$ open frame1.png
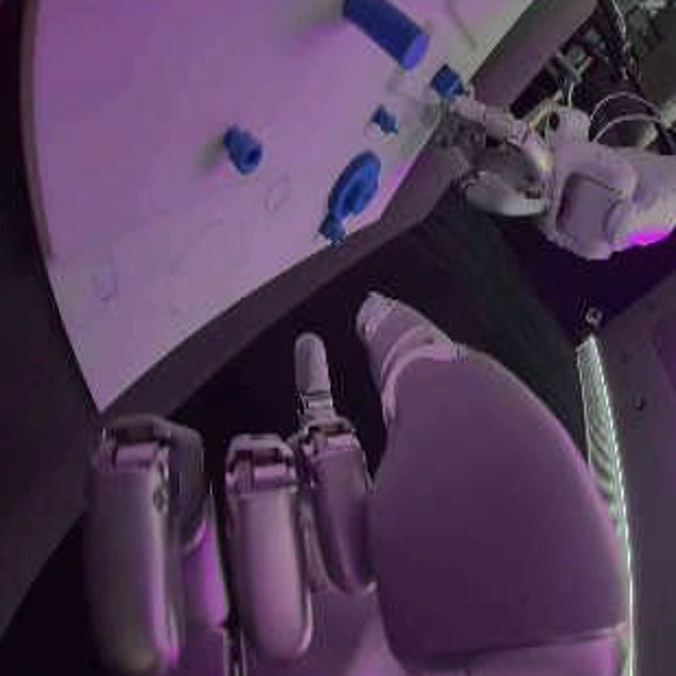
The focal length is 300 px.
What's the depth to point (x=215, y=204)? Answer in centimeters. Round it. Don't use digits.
Sixteen centimetres.

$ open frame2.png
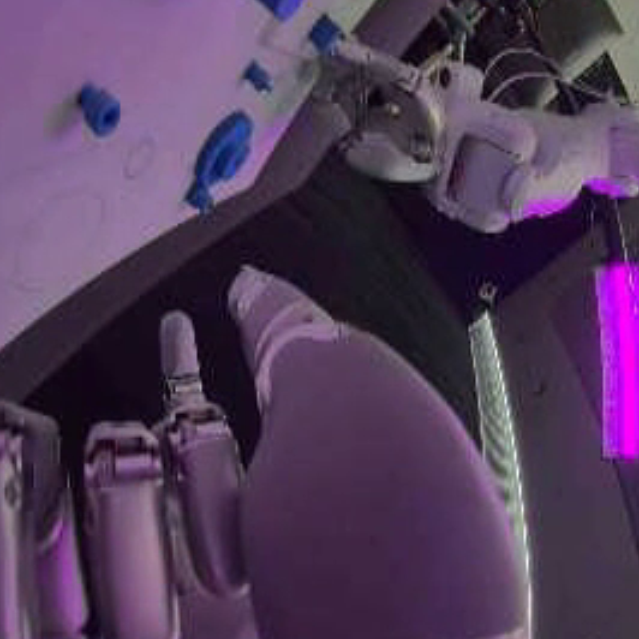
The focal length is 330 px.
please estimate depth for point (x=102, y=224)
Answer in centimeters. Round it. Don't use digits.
Eighteen centimetres.

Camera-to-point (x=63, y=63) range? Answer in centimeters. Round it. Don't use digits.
Nine centimetres.

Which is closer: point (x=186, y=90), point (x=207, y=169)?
Point (x=186, y=90).

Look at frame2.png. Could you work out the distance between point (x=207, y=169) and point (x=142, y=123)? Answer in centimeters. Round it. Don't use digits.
Ten centimetres.

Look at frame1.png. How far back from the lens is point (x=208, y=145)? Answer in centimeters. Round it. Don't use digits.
Thirteen centimetres.

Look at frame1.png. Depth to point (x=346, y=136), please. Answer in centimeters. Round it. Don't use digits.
Twenty-two centimetres.

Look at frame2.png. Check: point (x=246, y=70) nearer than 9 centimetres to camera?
No.

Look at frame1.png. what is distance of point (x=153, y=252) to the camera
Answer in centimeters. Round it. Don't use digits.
Fourteen centimetres.

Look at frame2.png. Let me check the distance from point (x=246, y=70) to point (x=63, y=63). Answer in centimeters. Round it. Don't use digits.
Fifteen centimetres.

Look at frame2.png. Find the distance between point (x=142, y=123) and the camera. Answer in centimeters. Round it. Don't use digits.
Sixteen centimetres.

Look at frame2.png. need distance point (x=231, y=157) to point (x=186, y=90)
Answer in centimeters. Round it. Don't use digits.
Nine centimetres.

